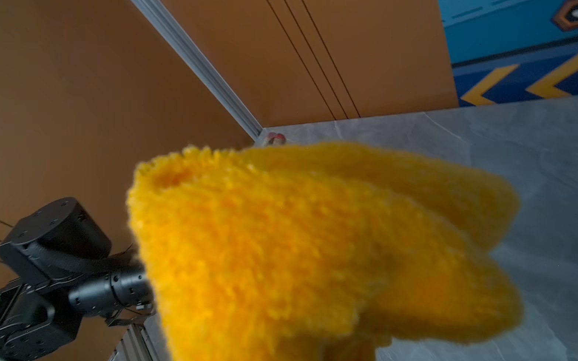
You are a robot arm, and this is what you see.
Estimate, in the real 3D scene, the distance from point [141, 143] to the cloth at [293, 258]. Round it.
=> around 77cm
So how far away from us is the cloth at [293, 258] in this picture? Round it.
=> around 5cm
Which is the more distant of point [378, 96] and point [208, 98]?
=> point [208, 98]
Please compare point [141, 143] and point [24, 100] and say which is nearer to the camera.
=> point [24, 100]
